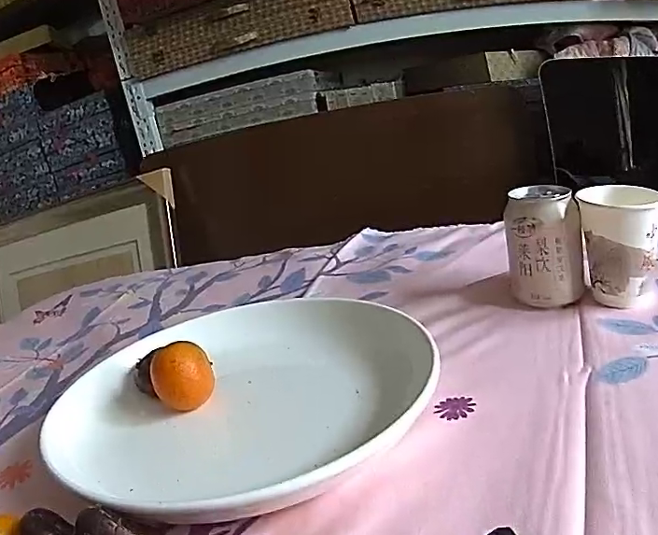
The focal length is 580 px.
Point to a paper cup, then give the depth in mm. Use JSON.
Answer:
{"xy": [621, 245], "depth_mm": 394}

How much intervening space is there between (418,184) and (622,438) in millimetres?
989

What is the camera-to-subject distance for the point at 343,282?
0.573 m

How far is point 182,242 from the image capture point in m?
1.353

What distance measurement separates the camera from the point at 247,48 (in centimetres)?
122.2

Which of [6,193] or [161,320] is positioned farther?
[6,193]

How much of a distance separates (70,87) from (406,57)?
0.963m

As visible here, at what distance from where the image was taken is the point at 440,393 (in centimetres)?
35.3

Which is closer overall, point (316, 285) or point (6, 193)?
point (316, 285)

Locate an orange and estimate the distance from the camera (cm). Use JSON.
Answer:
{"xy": [182, 375], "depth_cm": 36.2}

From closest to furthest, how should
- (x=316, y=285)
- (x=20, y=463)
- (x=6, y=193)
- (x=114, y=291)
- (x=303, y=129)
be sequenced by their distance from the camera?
(x=20, y=463) → (x=316, y=285) → (x=114, y=291) → (x=303, y=129) → (x=6, y=193)

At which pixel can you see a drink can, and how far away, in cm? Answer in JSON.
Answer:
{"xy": [541, 246], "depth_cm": 42.7}

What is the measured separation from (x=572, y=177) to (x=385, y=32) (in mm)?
485

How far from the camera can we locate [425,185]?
1218 millimetres

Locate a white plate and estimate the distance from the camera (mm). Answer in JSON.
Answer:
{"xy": [320, 410], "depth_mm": 352}

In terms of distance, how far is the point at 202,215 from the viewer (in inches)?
52.64

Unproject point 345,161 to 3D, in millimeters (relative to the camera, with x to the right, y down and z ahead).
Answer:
(40, -233, 1247)

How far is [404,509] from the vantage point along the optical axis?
25.9cm

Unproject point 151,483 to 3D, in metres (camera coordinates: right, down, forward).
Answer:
(-0.100, 0.122, 0.300)

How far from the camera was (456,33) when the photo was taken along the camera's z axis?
48.60 inches

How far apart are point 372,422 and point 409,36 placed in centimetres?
103.6
